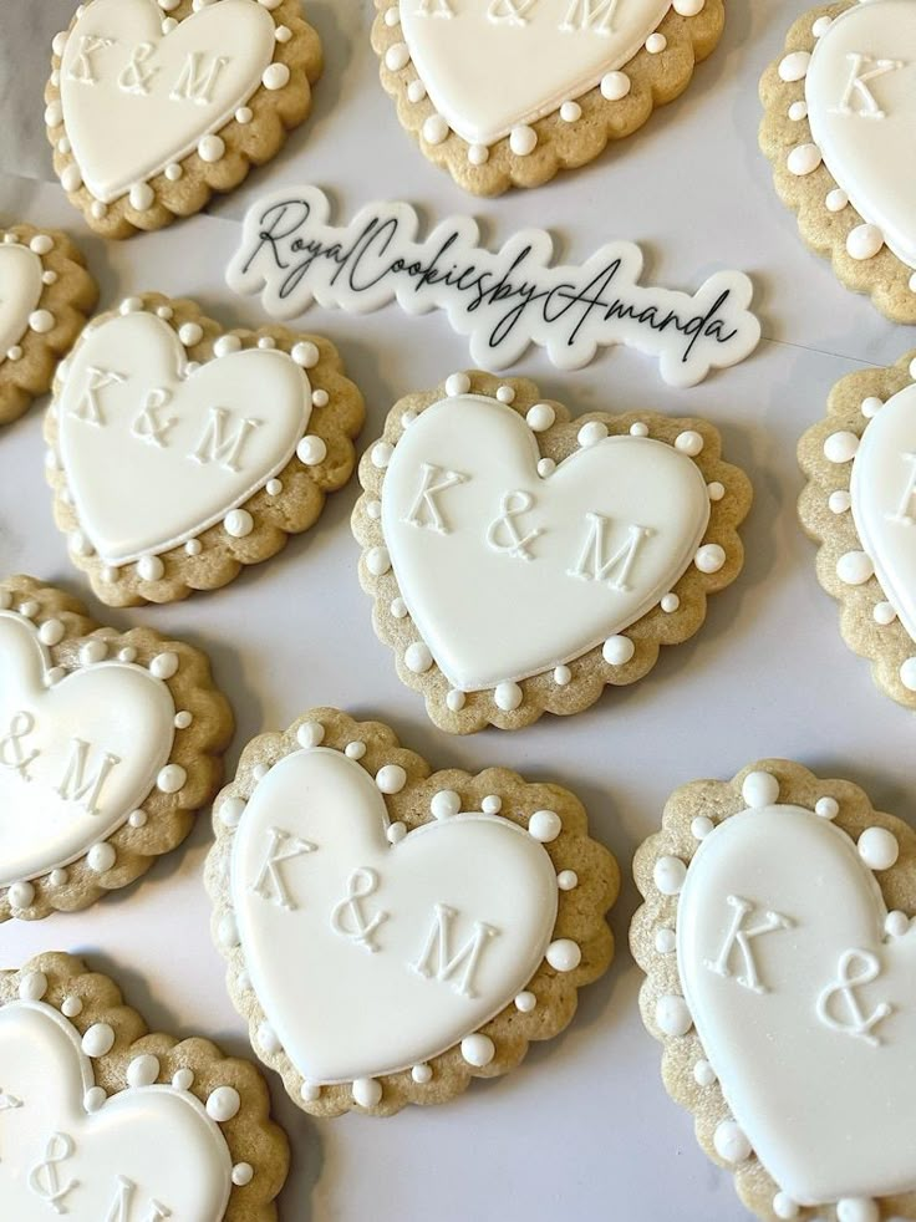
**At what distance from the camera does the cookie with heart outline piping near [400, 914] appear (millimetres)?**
293

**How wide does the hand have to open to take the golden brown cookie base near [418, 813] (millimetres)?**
74

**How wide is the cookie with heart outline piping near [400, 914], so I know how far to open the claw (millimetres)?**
69

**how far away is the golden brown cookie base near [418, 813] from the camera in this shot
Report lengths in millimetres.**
300

